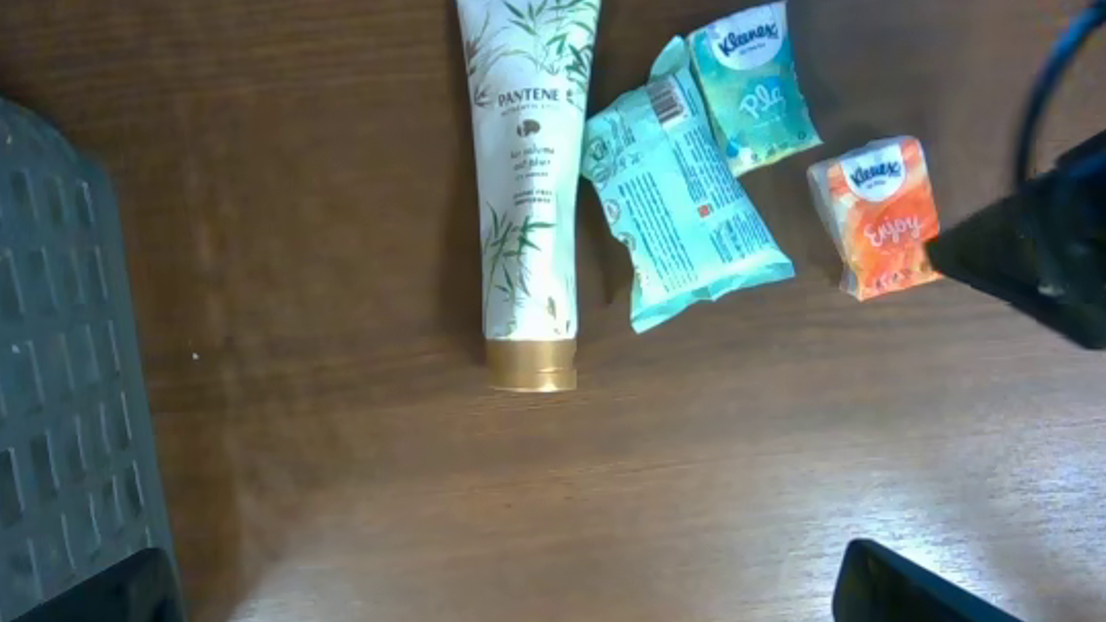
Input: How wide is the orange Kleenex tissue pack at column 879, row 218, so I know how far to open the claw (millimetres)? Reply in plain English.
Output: A grasp on the orange Kleenex tissue pack at column 879, row 218 requires a jaw opening of about 55mm.
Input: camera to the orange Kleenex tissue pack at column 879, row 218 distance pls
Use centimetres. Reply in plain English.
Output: Seen from the camera, the orange Kleenex tissue pack at column 879, row 218 lies at a depth of 33.8cm.
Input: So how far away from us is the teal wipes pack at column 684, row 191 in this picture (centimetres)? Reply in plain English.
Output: The teal wipes pack at column 684, row 191 is at a depth of 32.5cm.
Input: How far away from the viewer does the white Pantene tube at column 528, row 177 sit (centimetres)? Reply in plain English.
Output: The white Pantene tube at column 528, row 177 lies at roughly 32.1cm from the camera.
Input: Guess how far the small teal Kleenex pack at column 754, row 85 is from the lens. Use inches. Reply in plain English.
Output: Measured from the camera, the small teal Kleenex pack at column 754, row 85 is 12.7in away.
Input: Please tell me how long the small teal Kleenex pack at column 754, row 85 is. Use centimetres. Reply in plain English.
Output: The span of the small teal Kleenex pack at column 754, row 85 along its longest direction is 7.2cm.
